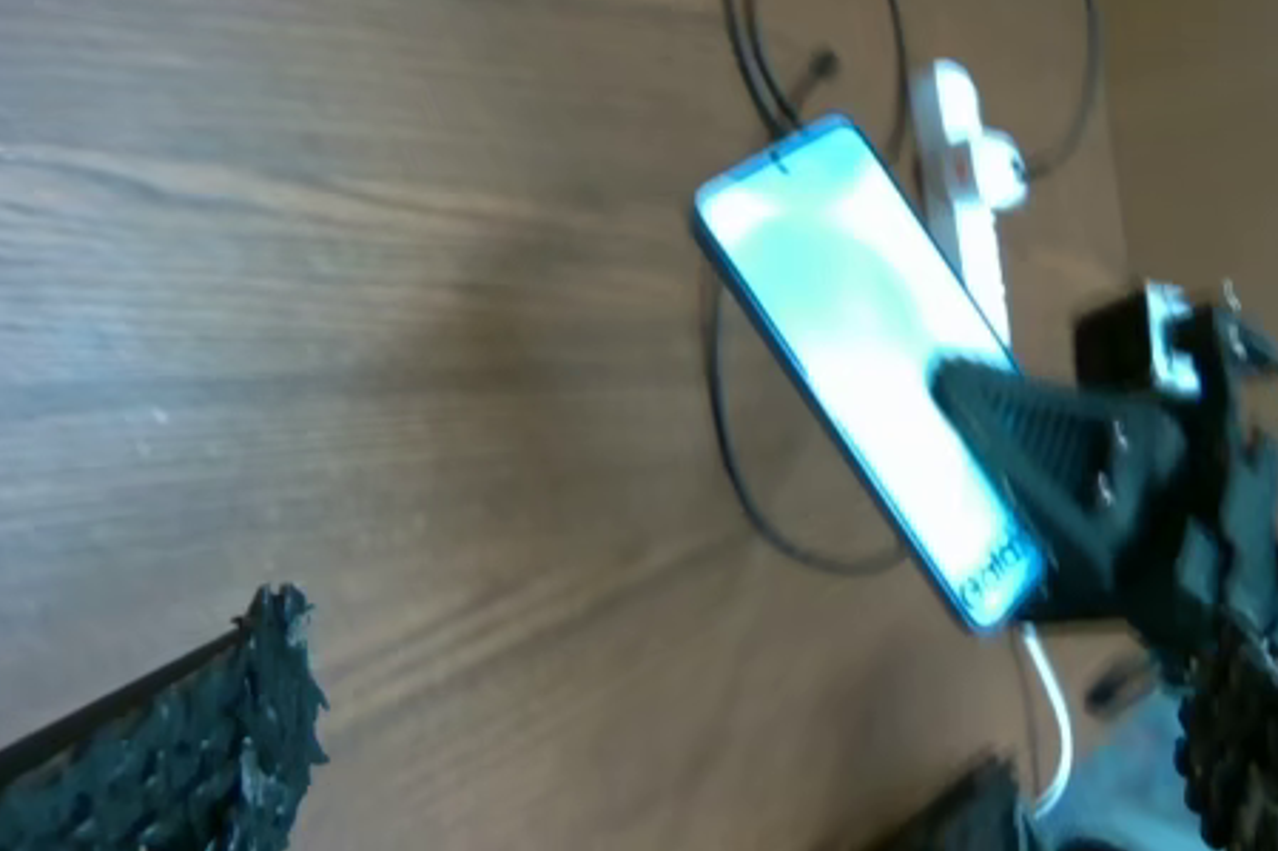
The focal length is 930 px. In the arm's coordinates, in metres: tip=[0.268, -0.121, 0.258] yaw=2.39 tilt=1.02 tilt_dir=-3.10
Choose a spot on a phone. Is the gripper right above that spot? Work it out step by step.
Phone: pixel (835, 271)
Where the gripper would land: (63, 568)
Gap right in the picture ≈ 0.150 m
Gap up in the picture ≈ 0.094 m
Picture right, in the arm's axes = (cos(yaw), sin(yaw)) = (cos(2.39), sin(2.39)) = (-0.731, 0.683)
Picture up, in the arm's axes = (-sin(yaw), cos(yaw)) = (-0.683, -0.731)
Move = gap right × picture right + gap up × picture up = 0.150 × (-0.731, 0.683) + 0.094 × (-0.683, -0.731) = (-0.174, 0.034) m
Target = tip + move = (0.268, -0.121) + (-0.174, 0.034) = (0.094, -0.087) m
Length of the move = √((-0.174)² + 0.034²) = 0.177 m
Lined up (within 0.02 m)? 0.177 ≥ 0.02, so no
